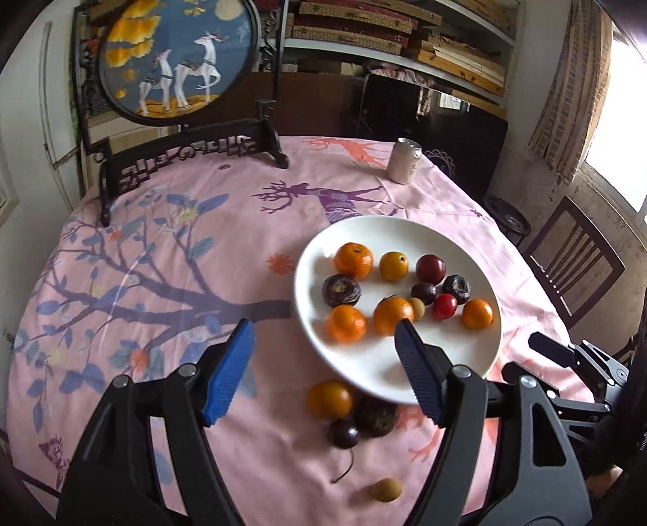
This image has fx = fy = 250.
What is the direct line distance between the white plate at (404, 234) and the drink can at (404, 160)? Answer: The vector from the white plate at (404, 234) to the drink can at (404, 160) has a length of 21.2 centimetres.
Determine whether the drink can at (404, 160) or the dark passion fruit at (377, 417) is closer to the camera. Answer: Of the drink can at (404, 160) and the dark passion fruit at (377, 417), the camera is closer to the dark passion fruit.
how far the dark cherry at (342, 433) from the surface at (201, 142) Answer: As the crow flies, the dark cherry at (342, 433) to the surface at (201, 142) is 51.3 centimetres.
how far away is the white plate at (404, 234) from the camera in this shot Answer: The depth of the white plate at (404, 234) is 34.4 centimetres.
